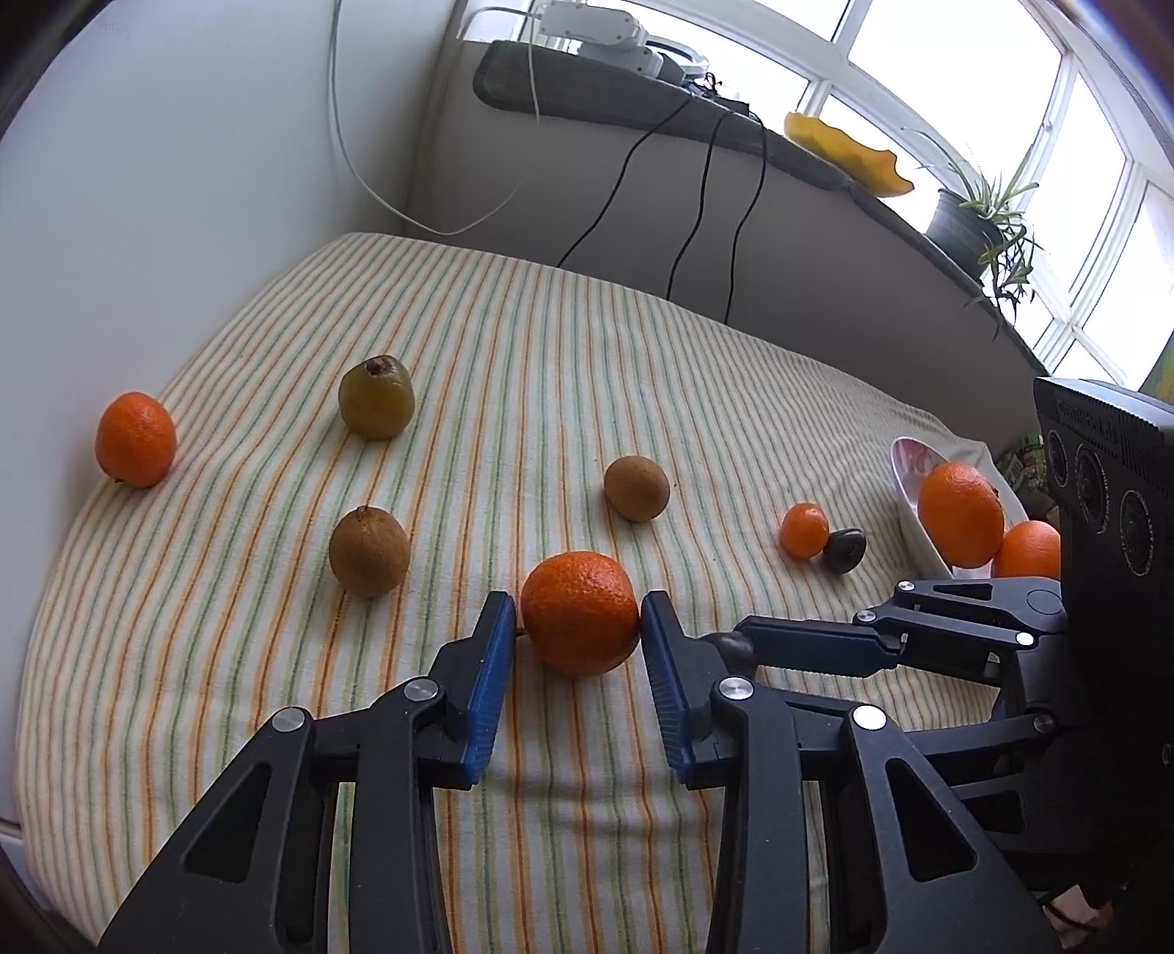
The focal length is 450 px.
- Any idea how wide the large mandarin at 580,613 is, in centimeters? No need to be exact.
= 3
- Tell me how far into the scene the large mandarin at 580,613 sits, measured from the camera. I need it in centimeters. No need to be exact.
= 11
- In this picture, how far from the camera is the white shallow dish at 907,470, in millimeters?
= 266
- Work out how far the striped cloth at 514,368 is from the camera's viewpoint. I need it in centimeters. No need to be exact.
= 23
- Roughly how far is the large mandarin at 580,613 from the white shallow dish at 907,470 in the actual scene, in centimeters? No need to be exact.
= 29
